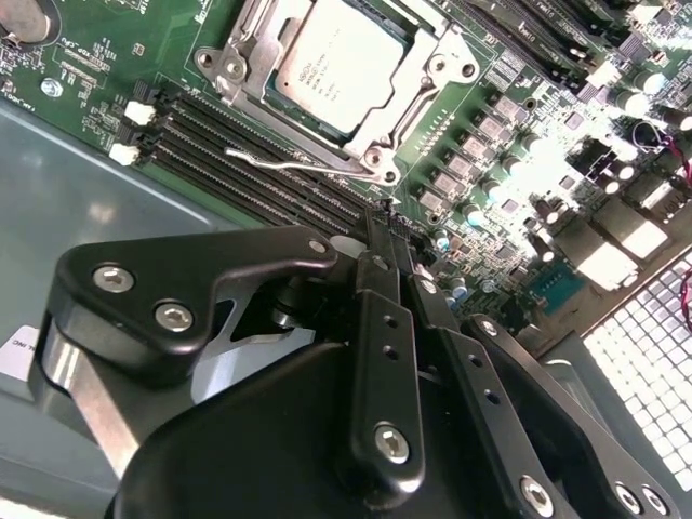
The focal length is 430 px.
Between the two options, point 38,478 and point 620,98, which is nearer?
point 38,478

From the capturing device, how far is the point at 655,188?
0.188 m

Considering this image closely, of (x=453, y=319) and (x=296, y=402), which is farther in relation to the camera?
(x=453, y=319)

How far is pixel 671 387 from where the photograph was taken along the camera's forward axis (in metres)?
0.161

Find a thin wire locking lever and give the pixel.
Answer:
[297, 165]

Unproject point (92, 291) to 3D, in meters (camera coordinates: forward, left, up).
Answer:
(0.068, 0.040, -0.005)

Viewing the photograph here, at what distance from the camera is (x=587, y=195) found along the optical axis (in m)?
0.206

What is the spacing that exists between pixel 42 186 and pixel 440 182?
165 millimetres

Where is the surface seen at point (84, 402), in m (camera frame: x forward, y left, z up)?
(0.070, 0.043, -0.024)

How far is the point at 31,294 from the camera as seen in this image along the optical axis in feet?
0.423

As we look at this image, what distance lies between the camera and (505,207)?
209mm

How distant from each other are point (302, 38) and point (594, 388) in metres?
0.192

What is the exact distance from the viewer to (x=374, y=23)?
0.538 ft

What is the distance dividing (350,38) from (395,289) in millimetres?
108

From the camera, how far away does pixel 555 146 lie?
7.66 inches

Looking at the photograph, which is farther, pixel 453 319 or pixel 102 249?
pixel 453 319

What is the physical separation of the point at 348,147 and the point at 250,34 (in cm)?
5.9

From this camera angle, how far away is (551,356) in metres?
0.215
